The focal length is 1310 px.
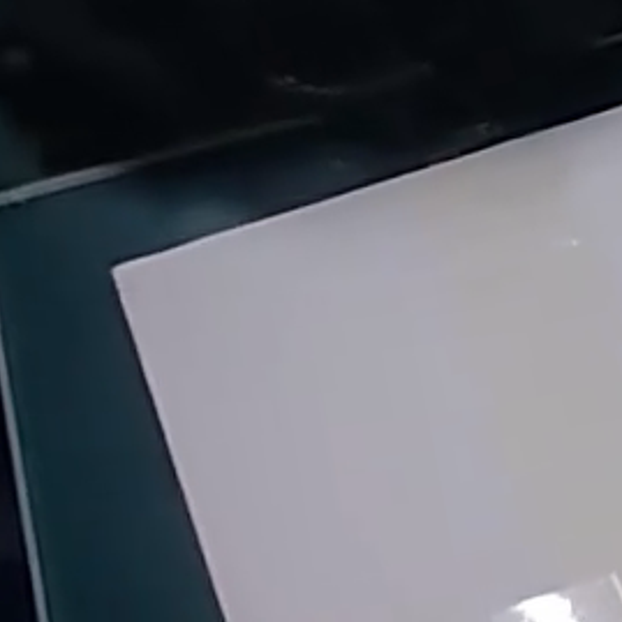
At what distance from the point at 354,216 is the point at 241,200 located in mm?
34

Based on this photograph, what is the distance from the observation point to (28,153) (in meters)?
0.401

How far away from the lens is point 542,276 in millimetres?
368

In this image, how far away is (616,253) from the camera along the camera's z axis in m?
0.370

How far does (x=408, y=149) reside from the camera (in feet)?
1.273

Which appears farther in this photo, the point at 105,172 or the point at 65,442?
the point at 105,172

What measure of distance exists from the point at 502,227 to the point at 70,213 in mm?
126

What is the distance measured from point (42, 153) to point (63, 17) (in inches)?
1.67

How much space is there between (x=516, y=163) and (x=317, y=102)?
0.063 metres

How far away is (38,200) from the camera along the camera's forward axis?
15.41 inches

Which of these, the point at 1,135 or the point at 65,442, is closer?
the point at 65,442

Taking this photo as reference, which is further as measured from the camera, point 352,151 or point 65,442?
point 352,151

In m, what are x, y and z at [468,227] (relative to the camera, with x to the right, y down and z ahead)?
(0.045, -0.024, 0.372)

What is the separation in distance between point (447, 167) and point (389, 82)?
0.113 feet

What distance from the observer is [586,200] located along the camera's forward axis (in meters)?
0.378

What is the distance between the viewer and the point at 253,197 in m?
0.385

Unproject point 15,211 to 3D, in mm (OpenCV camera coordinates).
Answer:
(-86, -29, 391)

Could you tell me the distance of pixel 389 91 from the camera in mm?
396

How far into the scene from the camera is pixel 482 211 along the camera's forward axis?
1.230ft

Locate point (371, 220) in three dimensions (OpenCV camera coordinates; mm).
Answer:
(17, -26, 376)
